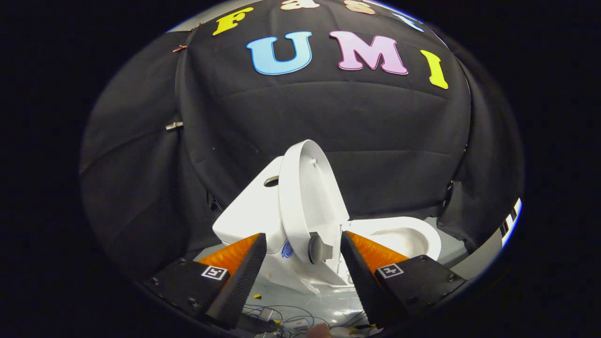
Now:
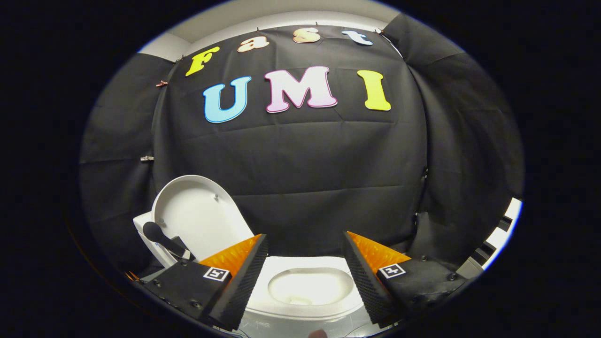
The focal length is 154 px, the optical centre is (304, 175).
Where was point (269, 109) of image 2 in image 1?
[342, 65]
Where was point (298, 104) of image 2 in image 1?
[373, 66]
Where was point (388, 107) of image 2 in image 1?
[446, 86]
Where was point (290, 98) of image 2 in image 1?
[363, 59]
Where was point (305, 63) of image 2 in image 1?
[369, 30]
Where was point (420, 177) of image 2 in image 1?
[462, 150]
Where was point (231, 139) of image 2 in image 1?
[297, 92]
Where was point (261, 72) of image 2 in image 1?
[322, 29]
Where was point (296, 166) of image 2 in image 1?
[371, 126]
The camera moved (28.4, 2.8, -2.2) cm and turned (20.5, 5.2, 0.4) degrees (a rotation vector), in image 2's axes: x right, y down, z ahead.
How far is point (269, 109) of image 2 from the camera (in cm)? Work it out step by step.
Match in image 1: (342, 65)
Lens distortion: too large to triangulate
Estimated depth ≈ 69.2 cm
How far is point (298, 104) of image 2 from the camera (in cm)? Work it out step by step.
Match in image 1: (373, 66)
Lens distortion: too large to triangulate
Estimated depth ≈ 68.6 cm
